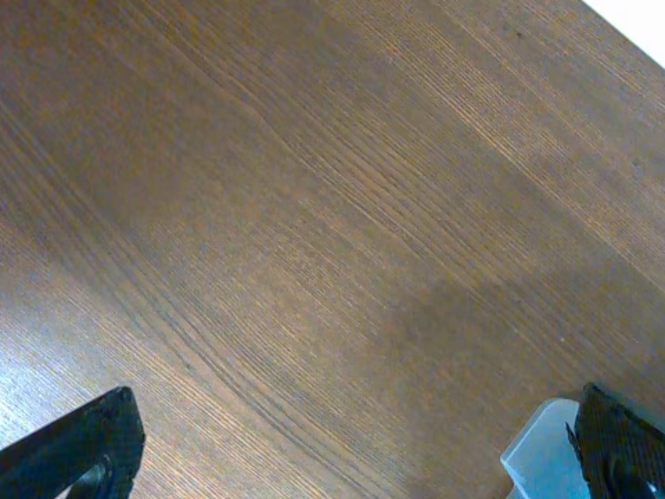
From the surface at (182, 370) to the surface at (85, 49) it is twenty-five centimetres.
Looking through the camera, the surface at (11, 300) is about thirty-four centimetres away.
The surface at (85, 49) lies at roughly thirty-five centimetres from the camera.
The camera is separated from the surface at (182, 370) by thirty-three centimetres.
